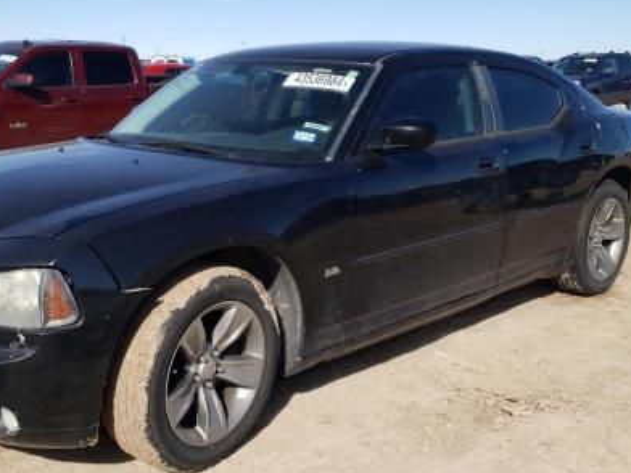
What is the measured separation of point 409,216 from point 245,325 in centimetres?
101

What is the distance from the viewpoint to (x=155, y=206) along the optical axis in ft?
9.28

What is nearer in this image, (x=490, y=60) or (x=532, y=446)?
(x=532, y=446)

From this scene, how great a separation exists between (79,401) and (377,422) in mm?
1388

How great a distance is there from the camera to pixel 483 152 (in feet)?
13.6

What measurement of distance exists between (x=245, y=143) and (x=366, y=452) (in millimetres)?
1468

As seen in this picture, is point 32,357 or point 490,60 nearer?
point 32,357

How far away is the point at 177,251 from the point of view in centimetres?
278

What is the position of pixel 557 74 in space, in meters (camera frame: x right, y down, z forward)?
(1.52, -1.02, 5.09)

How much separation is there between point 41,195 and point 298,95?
140cm

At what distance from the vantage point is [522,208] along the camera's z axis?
4.41 m

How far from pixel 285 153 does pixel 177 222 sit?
0.84m

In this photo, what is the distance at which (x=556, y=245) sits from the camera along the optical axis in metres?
4.86

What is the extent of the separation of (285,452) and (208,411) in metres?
0.39

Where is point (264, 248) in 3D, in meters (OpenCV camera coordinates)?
(-0.20, 0.05, 3.10)

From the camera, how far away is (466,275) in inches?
162

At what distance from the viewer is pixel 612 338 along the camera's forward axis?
4.63 meters

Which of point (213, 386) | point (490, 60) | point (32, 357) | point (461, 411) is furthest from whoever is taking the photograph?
point (490, 60)

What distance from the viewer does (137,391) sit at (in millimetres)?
2727

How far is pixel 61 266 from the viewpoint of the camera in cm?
254

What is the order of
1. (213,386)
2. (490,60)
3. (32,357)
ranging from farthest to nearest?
(490,60)
(213,386)
(32,357)

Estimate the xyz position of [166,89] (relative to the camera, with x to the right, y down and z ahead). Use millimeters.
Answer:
(-858, -849, 4526)

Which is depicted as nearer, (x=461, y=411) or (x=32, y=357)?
(x=32, y=357)
